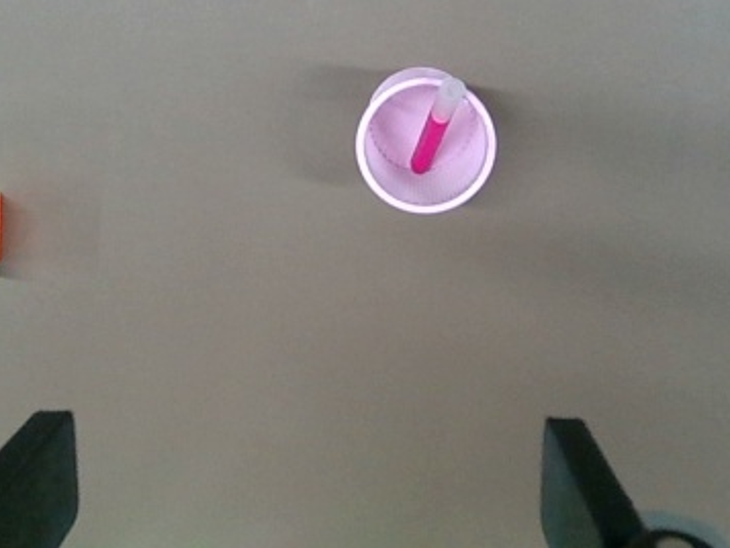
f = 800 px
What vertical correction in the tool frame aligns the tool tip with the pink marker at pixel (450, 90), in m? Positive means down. -0.08
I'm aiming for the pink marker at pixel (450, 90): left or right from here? right
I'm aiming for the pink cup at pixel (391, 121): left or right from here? right
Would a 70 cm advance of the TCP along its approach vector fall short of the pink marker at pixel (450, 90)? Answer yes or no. No
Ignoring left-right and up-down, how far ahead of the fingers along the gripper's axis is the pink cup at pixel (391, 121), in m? 0.44
